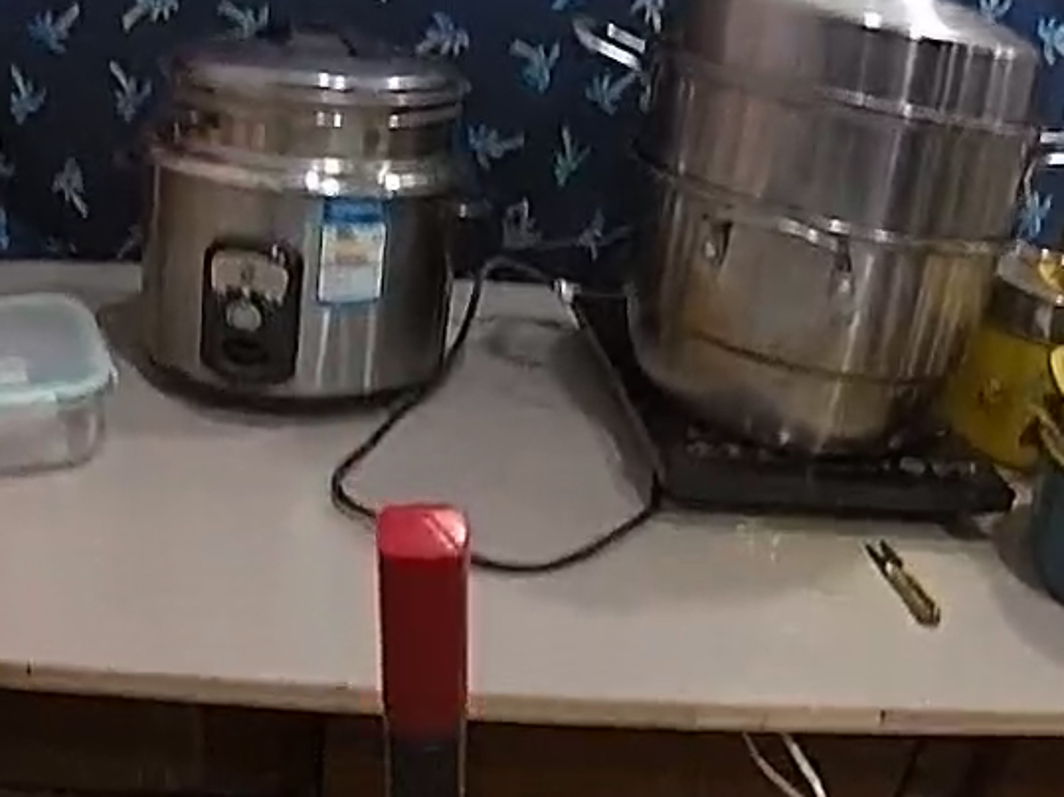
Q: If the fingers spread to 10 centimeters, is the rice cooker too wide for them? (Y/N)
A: Y
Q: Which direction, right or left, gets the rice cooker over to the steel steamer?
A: right
